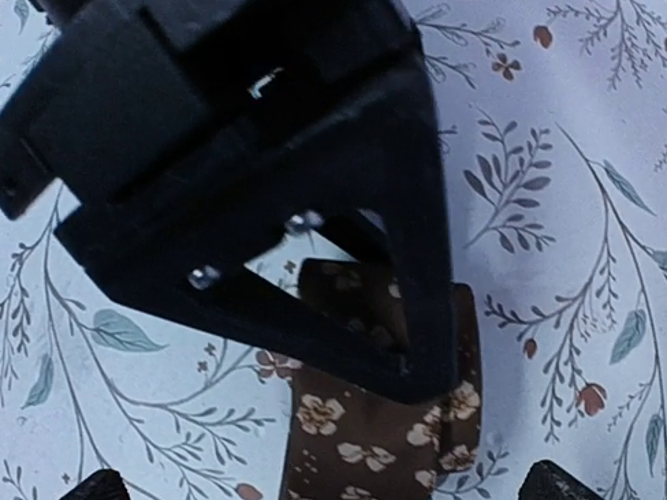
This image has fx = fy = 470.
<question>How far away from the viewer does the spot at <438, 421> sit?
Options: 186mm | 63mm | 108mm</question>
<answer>108mm</answer>
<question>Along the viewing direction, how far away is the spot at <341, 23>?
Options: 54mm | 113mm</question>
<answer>54mm</answer>
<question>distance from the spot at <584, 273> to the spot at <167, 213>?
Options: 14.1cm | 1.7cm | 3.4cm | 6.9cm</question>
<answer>14.1cm</answer>
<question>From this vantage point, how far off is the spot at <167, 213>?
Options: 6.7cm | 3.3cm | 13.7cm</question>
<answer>6.7cm</answer>
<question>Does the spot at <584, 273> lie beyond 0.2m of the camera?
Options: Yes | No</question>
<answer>No</answer>
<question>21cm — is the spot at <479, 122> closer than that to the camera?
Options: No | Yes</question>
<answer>Yes</answer>
